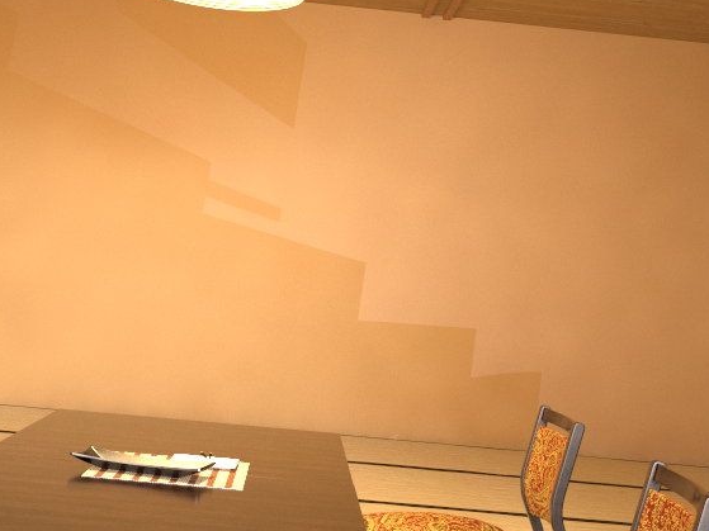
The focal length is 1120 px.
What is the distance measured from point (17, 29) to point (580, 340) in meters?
3.75

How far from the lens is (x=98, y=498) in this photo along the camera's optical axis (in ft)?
8.27

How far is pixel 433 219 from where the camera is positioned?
6.62 m

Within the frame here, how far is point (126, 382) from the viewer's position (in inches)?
257

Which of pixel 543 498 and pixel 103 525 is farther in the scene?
pixel 543 498

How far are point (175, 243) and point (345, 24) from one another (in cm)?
162

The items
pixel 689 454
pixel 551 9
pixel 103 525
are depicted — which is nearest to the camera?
pixel 103 525

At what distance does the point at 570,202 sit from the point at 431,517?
342cm

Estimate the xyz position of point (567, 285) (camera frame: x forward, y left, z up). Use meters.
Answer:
(6.66, -1.26, -0.12)

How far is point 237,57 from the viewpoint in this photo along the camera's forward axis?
6.57 meters

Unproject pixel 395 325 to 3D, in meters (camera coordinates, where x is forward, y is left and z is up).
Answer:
(6.60, -0.24, -0.35)

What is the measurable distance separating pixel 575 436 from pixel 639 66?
12.8 ft

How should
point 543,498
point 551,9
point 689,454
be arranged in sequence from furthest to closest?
point 689,454 > point 551,9 > point 543,498

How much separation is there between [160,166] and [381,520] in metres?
3.52

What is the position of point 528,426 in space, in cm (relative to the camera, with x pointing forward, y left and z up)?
(664, -103, -95)

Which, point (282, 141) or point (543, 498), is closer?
point (543, 498)

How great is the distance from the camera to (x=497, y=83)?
6.65 metres

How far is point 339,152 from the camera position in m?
6.60

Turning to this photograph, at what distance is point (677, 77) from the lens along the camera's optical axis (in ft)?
22.0

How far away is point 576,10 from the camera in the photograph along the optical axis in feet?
20.5

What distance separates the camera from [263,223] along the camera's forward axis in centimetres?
657

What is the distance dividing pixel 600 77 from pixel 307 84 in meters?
1.73
